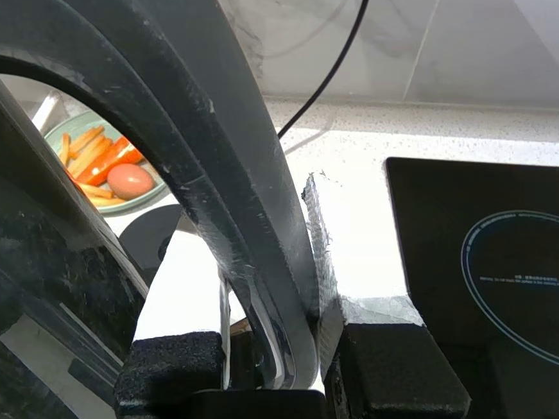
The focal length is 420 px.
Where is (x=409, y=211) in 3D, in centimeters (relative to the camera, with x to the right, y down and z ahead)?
(15.4, 0.3, 52.7)

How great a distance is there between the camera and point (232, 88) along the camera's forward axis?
0.230ft

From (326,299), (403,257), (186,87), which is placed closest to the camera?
(186,87)

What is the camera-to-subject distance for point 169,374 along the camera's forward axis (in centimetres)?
6.9

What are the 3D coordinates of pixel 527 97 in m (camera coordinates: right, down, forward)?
(0.328, -0.149, 0.599)

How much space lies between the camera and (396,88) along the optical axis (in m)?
0.59

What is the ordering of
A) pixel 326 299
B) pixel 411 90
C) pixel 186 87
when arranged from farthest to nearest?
1. pixel 411 90
2. pixel 326 299
3. pixel 186 87

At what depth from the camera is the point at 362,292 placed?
0.08 metres

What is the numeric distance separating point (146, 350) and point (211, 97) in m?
0.05

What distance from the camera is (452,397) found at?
0.07 metres

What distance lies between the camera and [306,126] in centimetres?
62.1

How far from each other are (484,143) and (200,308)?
0.62 m

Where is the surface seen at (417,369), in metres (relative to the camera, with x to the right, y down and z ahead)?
(0.022, 0.026, 0.071)

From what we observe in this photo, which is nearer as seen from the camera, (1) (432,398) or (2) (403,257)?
(1) (432,398)

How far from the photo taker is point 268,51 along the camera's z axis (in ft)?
1.78

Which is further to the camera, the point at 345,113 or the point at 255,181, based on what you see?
the point at 345,113

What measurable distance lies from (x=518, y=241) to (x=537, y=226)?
1.45 inches

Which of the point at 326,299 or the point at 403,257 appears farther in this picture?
the point at 403,257

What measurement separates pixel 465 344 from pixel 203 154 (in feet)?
1.40

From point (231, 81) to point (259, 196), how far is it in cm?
2.0

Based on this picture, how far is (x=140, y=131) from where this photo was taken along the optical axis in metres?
0.06

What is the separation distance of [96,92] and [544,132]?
2.258 feet

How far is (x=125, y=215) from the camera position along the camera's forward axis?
483 millimetres
